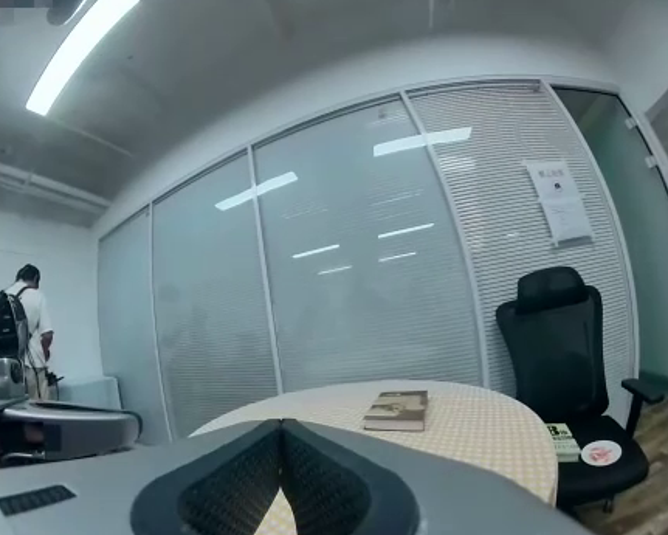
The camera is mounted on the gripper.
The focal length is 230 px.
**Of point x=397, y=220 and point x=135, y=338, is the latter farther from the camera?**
yep

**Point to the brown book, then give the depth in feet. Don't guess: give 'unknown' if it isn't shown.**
x=397, y=410, 2 ft

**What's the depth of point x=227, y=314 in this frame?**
4 ft

